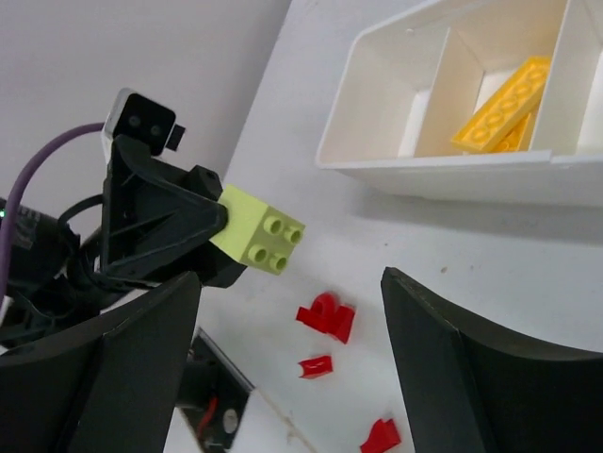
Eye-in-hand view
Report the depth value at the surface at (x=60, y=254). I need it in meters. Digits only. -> 0.279
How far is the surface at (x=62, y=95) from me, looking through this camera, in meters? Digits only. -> 0.633
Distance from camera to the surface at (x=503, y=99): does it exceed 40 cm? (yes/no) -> No
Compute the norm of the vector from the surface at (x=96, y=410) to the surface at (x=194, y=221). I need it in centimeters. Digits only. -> 12.8
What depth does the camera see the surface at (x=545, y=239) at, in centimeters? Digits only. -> 26.1
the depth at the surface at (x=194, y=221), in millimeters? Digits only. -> 196
